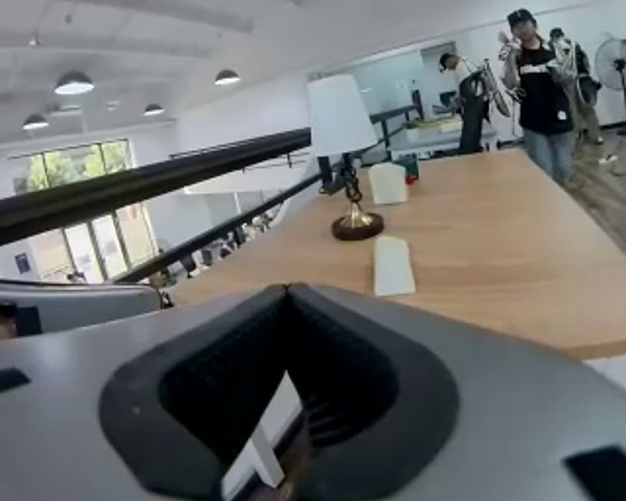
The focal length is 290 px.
I need the actual distance from the spot at (378, 67) to the spot at (30, 169), not the on-screen one. No need to be exact. Spell it out.

seven hundred thirty-two centimetres

In this picture, how far from the camera is the spot at (472, 249)? No need to be exact. Spell it out.

fifty-four centimetres

How far does the camera sit from the spot at (145, 77)? No need to be exact. Spell it out.

four hundred eighty-five centimetres

